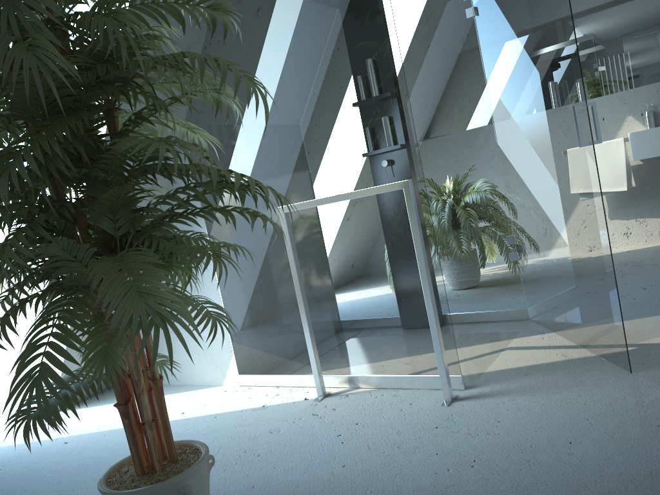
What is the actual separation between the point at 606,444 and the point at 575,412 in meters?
0.24

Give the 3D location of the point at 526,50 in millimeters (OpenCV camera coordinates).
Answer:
(835, -835, 2425)

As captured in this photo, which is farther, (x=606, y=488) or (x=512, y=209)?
(x=512, y=209)

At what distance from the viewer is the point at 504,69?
107 inches

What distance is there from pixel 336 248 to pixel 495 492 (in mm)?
1240

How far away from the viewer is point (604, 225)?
6.80 ft

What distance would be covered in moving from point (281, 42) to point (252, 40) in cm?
16

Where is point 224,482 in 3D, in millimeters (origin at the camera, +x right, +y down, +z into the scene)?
(-349, 779, 1895)

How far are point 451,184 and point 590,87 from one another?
226 cm

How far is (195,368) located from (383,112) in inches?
69.2

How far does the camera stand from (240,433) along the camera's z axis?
2302 millimetres

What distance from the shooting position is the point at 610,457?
1569 mm

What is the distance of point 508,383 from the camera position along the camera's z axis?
2.25 meters

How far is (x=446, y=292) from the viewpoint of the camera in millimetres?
3337

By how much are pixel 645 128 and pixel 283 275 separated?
3326 millimetres

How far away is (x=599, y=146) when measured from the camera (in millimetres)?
4412

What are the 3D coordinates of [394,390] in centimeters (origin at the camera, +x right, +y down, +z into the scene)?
(27, 61, 243)

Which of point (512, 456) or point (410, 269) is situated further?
point (410, 269)

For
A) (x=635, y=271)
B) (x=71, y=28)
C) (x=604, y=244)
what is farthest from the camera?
(x=635, y=271)

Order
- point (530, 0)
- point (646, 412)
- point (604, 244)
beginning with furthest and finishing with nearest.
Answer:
point (530, 0) > point (604, 244) > point (646, 412)

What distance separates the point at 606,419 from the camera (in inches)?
70.4

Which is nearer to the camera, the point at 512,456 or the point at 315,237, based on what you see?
the point at 512,456

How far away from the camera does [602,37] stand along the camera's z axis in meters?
4.55
